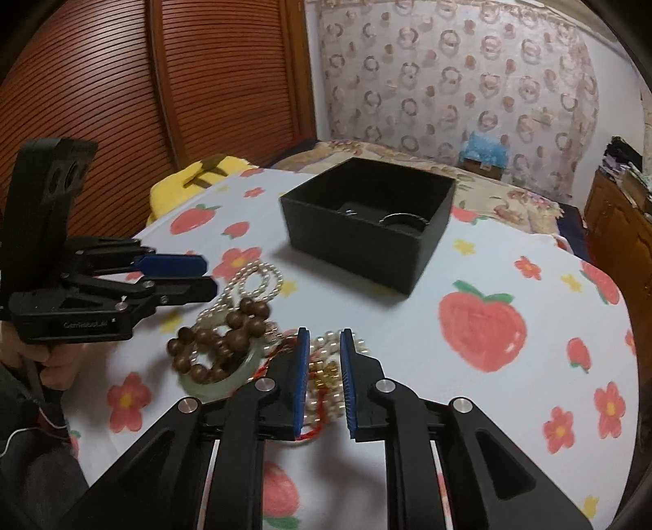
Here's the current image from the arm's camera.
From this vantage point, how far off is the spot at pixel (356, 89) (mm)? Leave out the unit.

1689

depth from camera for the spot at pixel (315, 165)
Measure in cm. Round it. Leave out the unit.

107

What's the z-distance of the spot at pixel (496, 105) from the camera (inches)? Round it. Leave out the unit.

47

